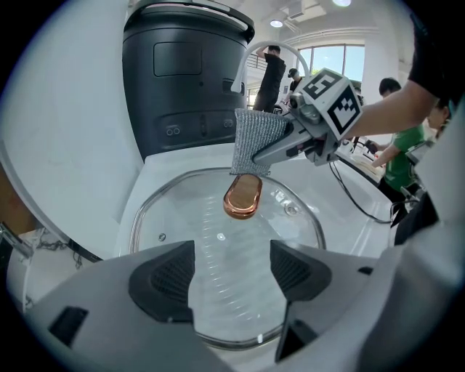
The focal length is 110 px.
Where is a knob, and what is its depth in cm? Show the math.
Position in the image: (242, 196)
Edge pixels: (226, 192), (259, 200)
Span in pixels = √((259 − 226)² + (200 − 192)²) = 34 px
Real span ≈ 3.7 cm
Distance = focal length × real span / span in pixels = 110 × 3.7 / 34 = 12.0 cm
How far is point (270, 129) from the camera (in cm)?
16.2
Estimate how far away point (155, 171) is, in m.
0.239
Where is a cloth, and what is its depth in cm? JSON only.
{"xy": [255, 142], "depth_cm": 17.7}
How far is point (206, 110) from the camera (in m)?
0.370
